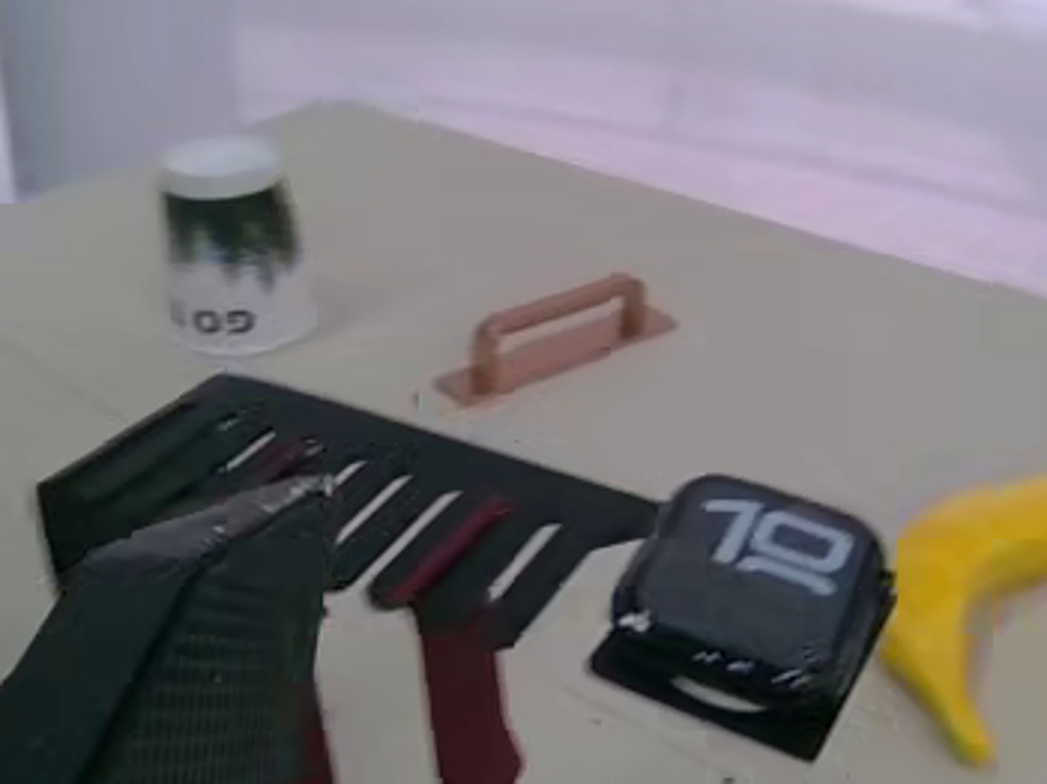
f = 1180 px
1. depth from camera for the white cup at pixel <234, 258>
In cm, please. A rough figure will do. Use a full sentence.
The white cup at pixel <234, 258> has a depth from the camera of 58 cm.
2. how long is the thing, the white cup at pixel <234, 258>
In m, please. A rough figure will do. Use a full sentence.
The actual length of the white cup at pixel <234, 258> is close to 0.11 m.
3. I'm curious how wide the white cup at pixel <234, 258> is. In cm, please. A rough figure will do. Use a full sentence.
The width across the white cup at pixel <234, 258> works out to 6 cm.
